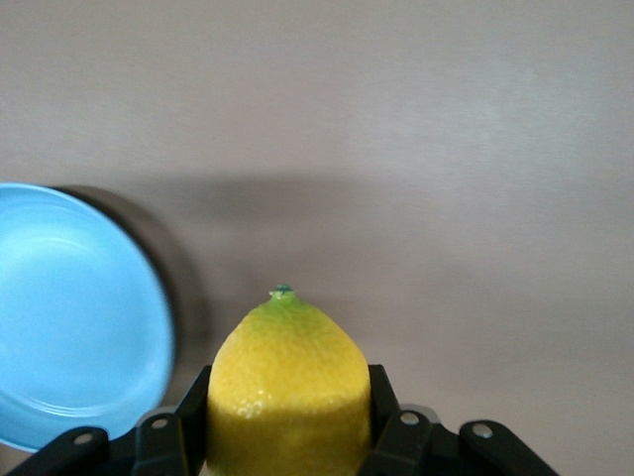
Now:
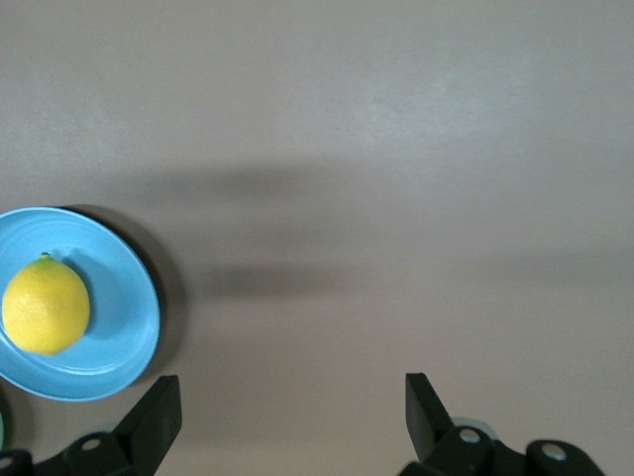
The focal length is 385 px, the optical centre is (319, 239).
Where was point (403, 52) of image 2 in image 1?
out of view
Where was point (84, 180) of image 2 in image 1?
[88, 156]
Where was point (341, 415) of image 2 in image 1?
out of view
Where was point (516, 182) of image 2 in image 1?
out of view
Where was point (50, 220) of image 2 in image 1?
[37, 206]
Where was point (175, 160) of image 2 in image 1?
[214, 135]
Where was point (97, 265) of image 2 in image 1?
[94, 272]
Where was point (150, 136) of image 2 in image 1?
[182, 100]
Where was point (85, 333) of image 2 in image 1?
[69, 363]
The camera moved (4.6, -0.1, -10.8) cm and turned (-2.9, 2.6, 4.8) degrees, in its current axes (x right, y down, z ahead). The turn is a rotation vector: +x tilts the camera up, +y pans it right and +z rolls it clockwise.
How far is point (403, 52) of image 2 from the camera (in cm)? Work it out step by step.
In image 1: out of view, so can't triangulate
Depth ≈ 31.8 cm
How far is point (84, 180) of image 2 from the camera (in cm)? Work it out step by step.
In image 1: (88, 156)
Lens distortion: small
Without the rotation = (88, 156) rotated by (2.9, -2.6, -4.8) degrees = (53, 154)
Shift in x = 53 - 84 = -31 px
Pixels from centre = 53 - 319 = -266 px
Depth = (focal length · move right - pixels from centre · move ahead) / shift = (385 · 4.6 - (-266) · (-10.8)) / (-31) = (1771 - 2872.8) / (-31) = -1101.8 / (-31) = 35.5 cm
